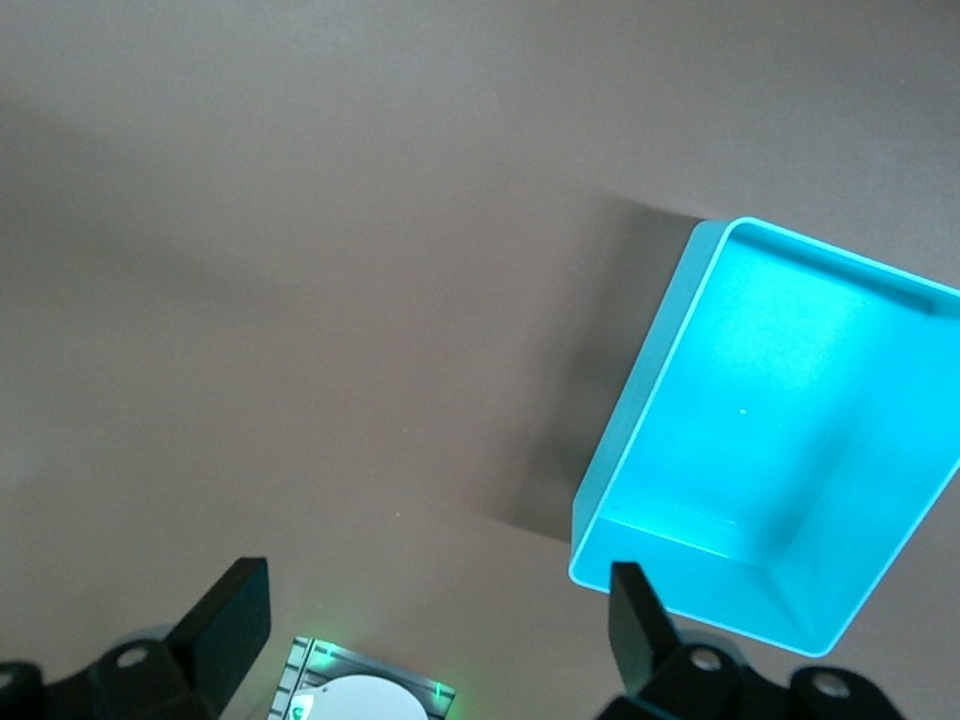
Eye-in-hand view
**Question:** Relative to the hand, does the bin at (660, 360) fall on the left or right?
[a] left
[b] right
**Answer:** [b] right

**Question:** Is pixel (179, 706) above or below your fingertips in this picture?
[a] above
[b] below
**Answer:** [b] below

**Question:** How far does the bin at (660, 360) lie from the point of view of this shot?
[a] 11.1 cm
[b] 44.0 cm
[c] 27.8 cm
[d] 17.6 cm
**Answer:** [b] 44.0 cm

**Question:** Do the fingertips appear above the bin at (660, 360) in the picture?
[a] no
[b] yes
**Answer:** [a] no

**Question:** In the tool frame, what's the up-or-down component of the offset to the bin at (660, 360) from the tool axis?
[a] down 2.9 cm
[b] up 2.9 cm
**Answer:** [b] up 2.9 cm

